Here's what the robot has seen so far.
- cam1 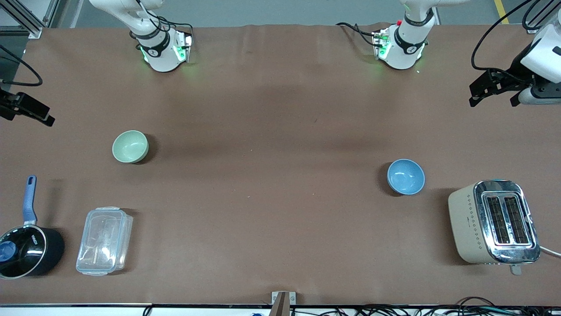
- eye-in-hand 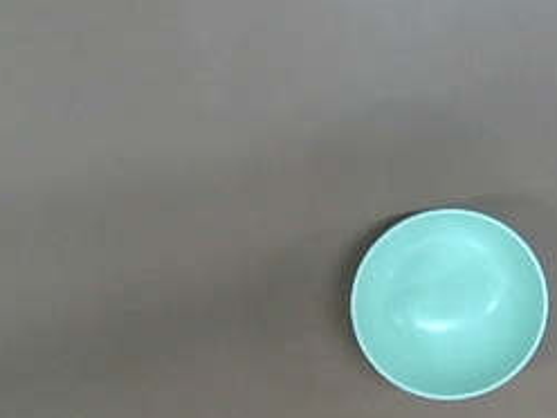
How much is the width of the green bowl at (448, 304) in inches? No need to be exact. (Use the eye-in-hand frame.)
roughly 5 in

